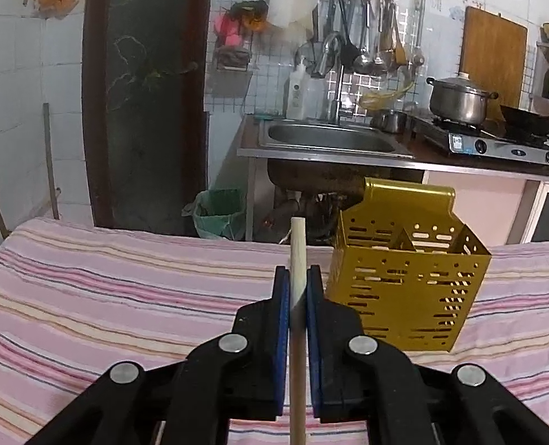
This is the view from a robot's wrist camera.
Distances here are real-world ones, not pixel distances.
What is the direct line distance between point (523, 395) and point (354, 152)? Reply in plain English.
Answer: Just about 90.8 cm.
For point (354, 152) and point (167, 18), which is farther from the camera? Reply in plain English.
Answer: That would be point (167, 18).
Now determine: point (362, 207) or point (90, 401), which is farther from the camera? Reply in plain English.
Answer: It would be point (362, 207).
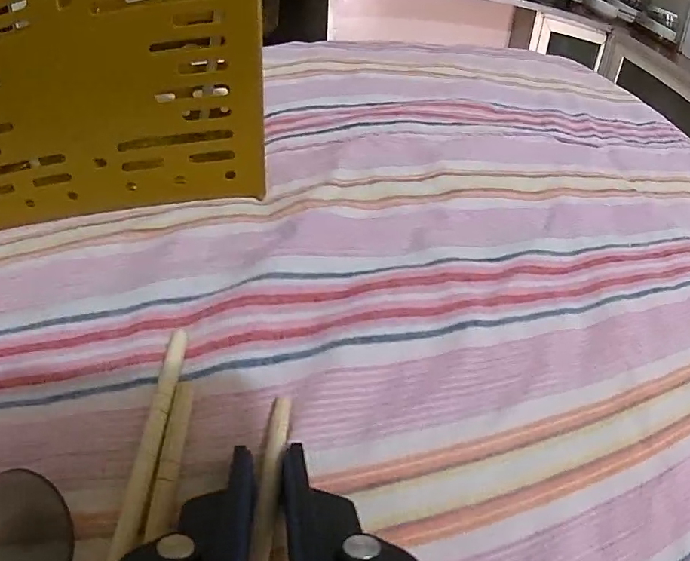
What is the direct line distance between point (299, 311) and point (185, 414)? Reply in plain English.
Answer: Just about 5.1 cm.
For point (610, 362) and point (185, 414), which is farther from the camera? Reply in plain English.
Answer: That would be point (610, 362).
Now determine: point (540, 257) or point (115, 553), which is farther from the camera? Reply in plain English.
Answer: It would be point (540, 257).
